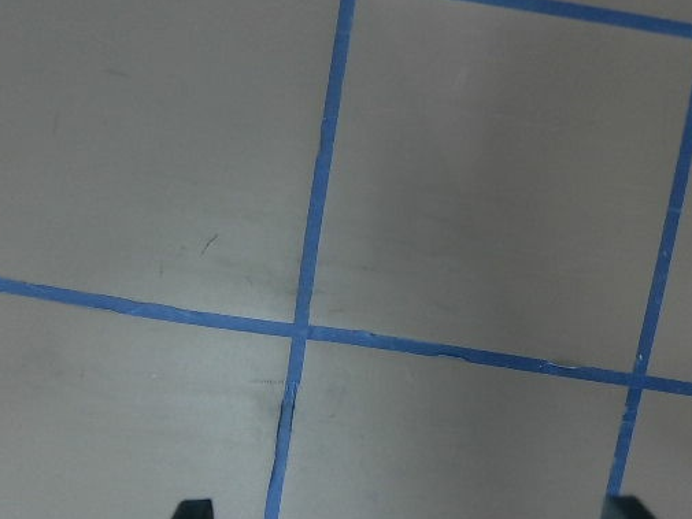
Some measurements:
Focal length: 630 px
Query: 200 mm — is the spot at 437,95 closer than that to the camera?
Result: no
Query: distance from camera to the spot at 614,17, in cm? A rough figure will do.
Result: approx. 42 cm
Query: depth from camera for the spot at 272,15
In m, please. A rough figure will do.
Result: approx. 0.42 m
